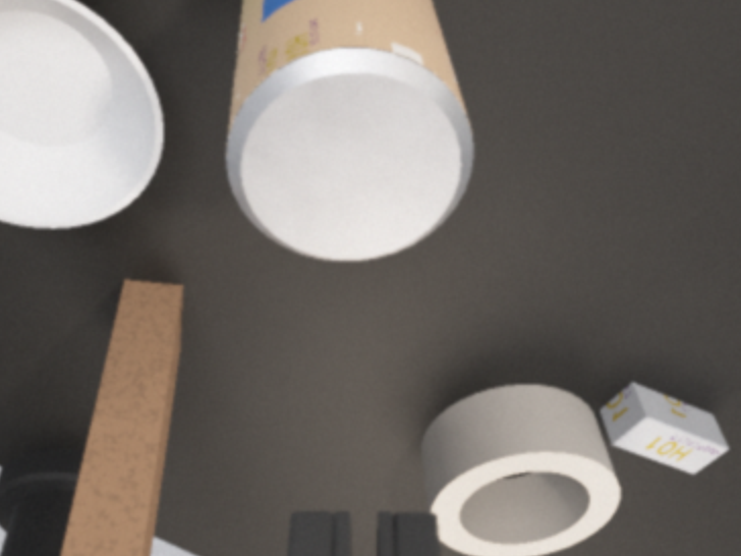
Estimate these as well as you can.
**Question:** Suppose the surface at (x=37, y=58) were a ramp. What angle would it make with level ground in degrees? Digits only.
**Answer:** 0

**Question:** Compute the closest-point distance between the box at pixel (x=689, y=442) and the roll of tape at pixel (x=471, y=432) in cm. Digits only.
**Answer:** 0.4

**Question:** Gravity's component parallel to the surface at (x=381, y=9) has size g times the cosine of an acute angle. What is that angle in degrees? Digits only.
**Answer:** 0

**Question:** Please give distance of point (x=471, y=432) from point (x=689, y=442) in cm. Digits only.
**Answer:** 12.9

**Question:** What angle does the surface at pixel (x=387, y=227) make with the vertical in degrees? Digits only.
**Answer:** 90

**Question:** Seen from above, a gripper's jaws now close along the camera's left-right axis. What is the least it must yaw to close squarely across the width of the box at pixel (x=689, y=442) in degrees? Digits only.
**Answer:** 55

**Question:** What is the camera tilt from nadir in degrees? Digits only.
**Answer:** 41

